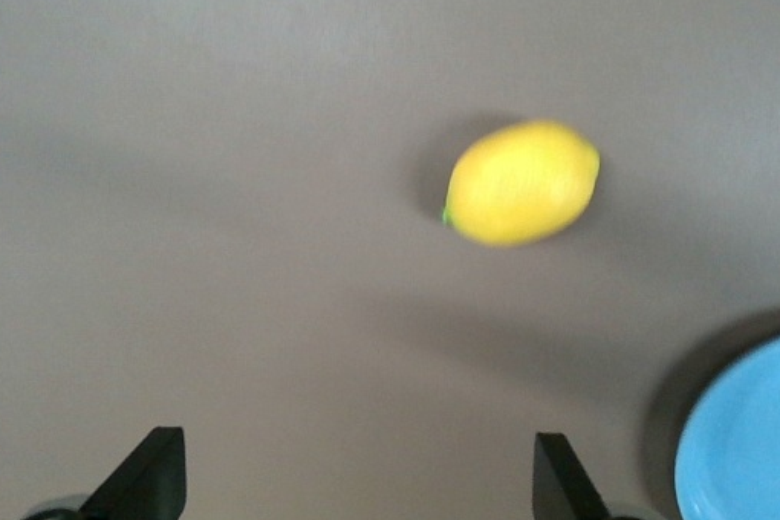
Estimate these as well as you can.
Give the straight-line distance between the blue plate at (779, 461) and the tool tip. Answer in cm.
Around 36.3 centimetres to the blue plate.

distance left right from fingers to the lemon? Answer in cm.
I'd say 7.6 centimetres to the right.

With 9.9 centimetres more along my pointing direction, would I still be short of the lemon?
yes

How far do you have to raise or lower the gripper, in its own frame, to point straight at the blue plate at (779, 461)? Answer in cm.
The gripper should go 10.8 centimetres down.

